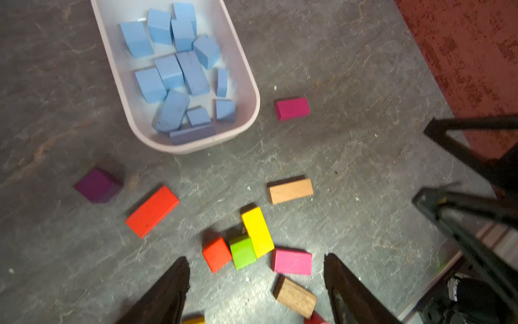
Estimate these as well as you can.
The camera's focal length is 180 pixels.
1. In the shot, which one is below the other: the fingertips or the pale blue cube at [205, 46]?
the fingertips
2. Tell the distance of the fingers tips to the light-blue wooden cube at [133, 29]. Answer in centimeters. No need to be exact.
33
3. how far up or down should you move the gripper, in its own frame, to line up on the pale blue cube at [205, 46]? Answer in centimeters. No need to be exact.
11 up
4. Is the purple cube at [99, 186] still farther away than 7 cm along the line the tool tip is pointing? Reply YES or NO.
YES
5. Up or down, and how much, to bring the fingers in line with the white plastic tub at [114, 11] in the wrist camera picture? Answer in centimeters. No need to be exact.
15 up
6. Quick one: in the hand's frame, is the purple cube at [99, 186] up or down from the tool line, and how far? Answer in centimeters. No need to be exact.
3 down
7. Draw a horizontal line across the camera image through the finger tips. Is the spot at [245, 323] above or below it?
below
